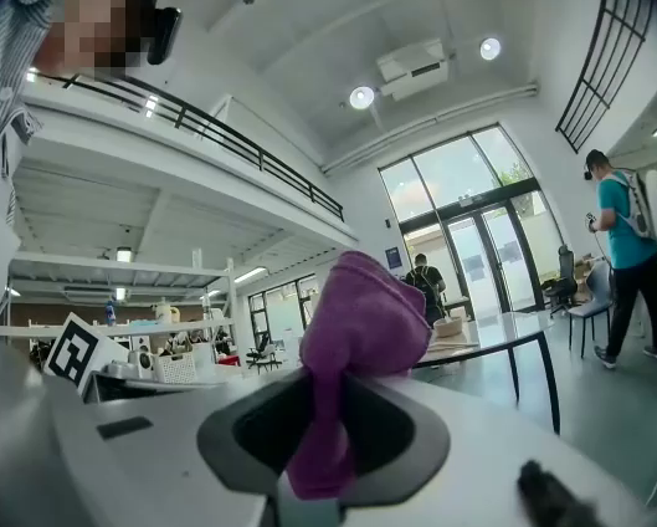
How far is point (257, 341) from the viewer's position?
6159 millimetres

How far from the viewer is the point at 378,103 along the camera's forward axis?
3962 millimetres

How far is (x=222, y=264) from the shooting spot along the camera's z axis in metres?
4.18

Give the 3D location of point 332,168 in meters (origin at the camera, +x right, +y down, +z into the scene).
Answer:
(0.103, -2.601, 4.874)

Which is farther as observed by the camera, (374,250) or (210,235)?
(374,250)

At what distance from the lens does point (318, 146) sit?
495.6 cm

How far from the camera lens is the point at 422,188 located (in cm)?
421.6

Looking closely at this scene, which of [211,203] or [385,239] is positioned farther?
[385,239]

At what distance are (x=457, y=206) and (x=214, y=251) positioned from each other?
210.60 inches

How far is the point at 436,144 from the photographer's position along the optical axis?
4.06m

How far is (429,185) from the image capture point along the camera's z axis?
415.8 centimetres

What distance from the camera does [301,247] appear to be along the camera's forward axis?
437.3cm

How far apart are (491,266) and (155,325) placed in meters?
5.19

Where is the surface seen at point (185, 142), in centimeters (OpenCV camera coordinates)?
(-138.2, -120.7, 141.0)

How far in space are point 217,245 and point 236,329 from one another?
8.031ft

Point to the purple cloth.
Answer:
[344,329]

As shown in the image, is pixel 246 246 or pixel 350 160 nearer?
pixel 246 246

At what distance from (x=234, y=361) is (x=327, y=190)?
15.680ft
